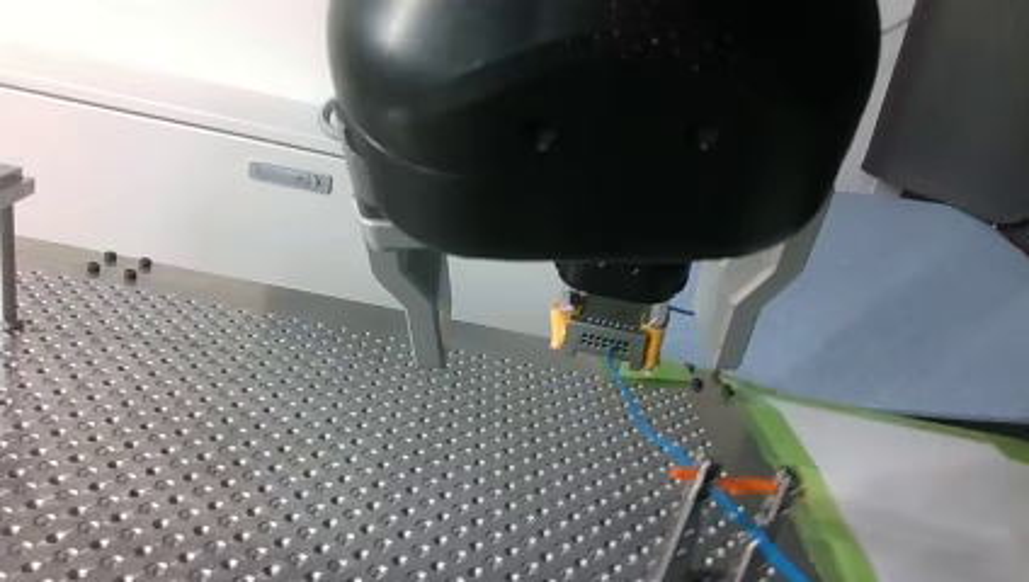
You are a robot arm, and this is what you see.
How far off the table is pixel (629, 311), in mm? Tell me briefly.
Measured up from the table, pixel (629, 311) is at 137 mm.
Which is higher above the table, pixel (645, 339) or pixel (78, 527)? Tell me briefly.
The one that's higher is pixel (645, 339).
